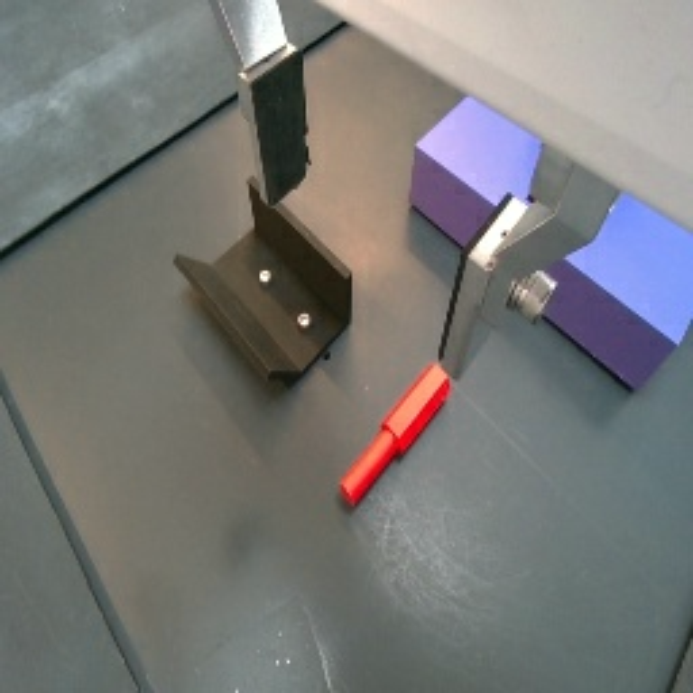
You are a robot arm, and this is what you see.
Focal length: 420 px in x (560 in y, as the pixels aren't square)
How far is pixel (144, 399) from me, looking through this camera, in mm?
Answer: Its depth is about 326 mm.
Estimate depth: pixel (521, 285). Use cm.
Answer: Pixel (521, 285) sits about 10.5 cm away.
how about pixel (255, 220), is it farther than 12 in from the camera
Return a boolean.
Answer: True
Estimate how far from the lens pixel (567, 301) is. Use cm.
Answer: 33.0 cm or so.
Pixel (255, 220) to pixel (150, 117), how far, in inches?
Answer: Looks like 6.5 in.
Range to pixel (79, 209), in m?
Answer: Its depth is about 0.415 m.
